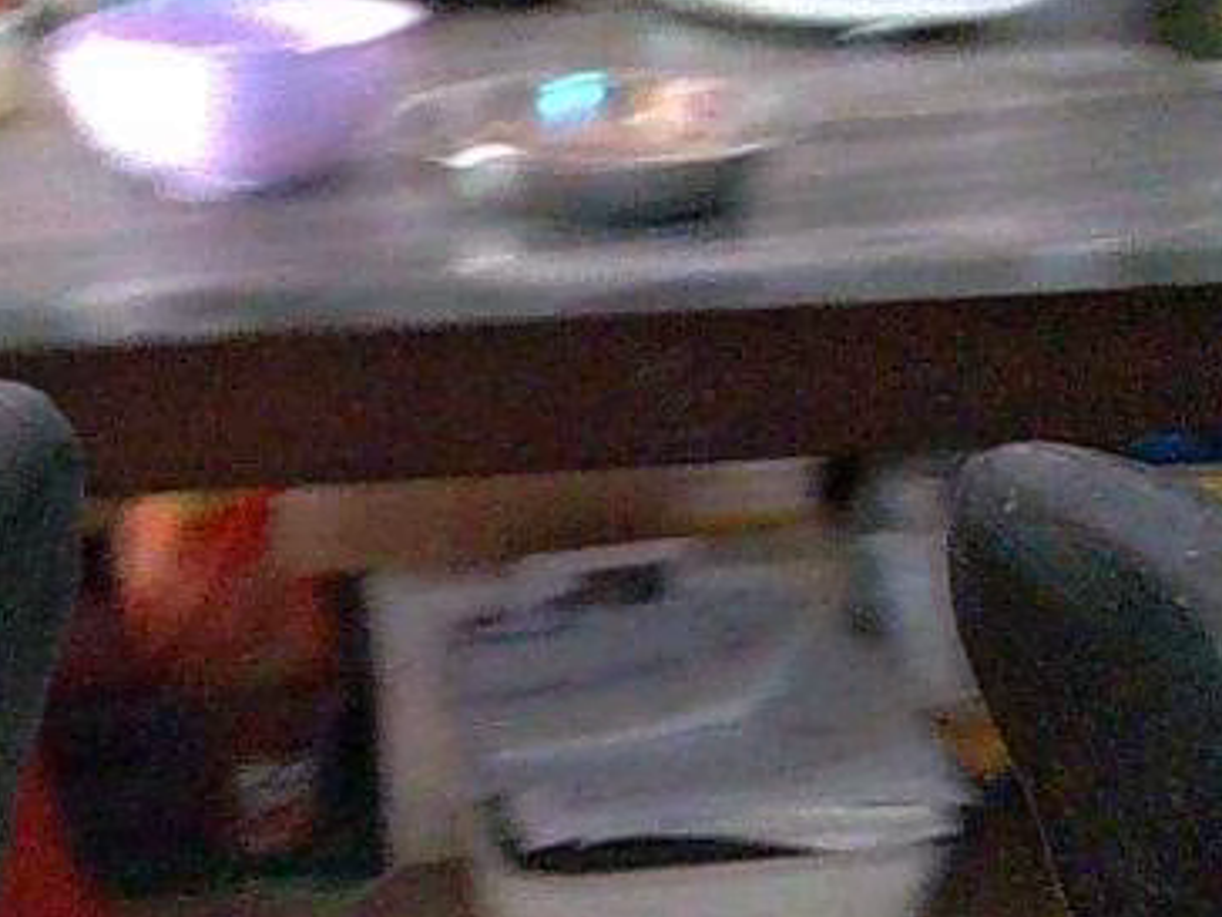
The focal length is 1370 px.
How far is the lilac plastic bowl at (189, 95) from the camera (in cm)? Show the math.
Physical size ≈ 13.1 cm
Endpoints: (62, 95), (394, 95)
Size in pixels = 394 − 62 = 332 px
Depth = focal length × physical size ÷ size in pixels = 1370 × 13.1 ÷ 332 = 54.1 cm
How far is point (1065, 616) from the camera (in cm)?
8.6
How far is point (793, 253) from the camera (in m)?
0.473
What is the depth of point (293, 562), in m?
1.038
